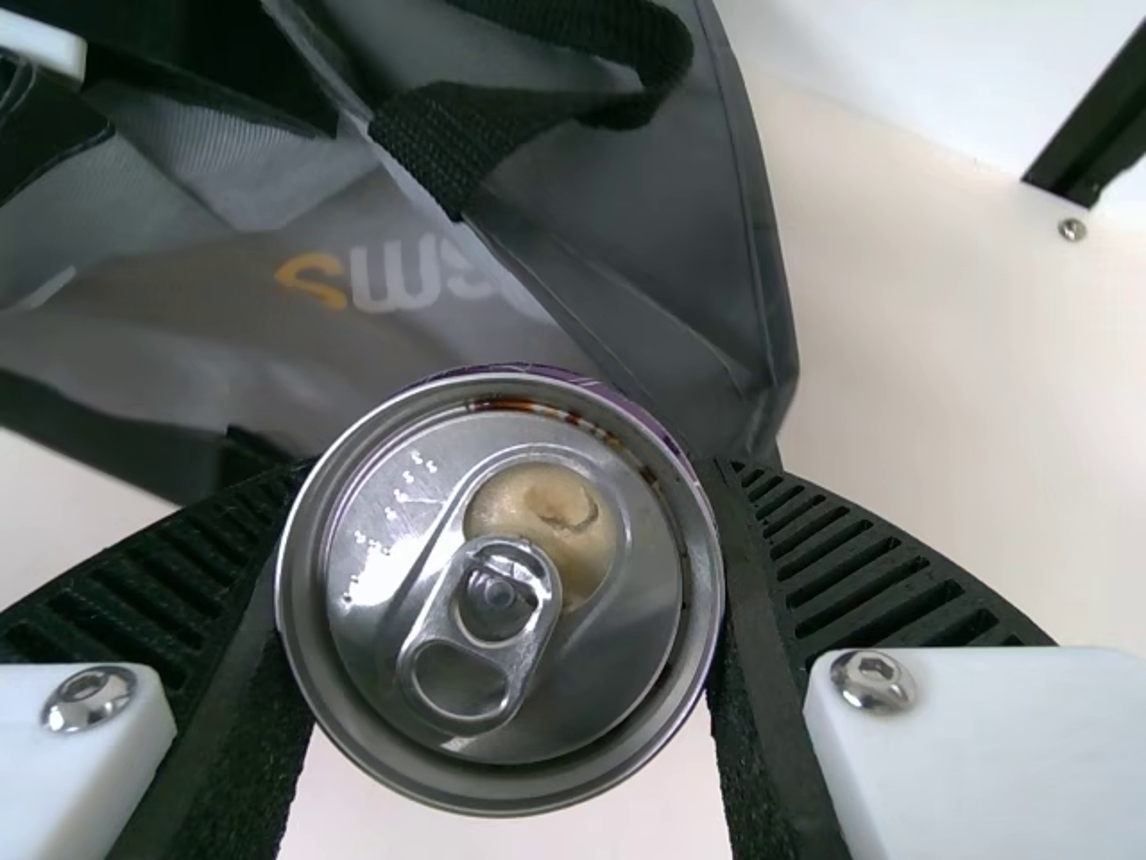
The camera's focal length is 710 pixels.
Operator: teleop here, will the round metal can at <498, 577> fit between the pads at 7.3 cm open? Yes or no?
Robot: Yes.
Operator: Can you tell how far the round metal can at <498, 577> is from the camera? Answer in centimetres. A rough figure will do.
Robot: 8 cm.
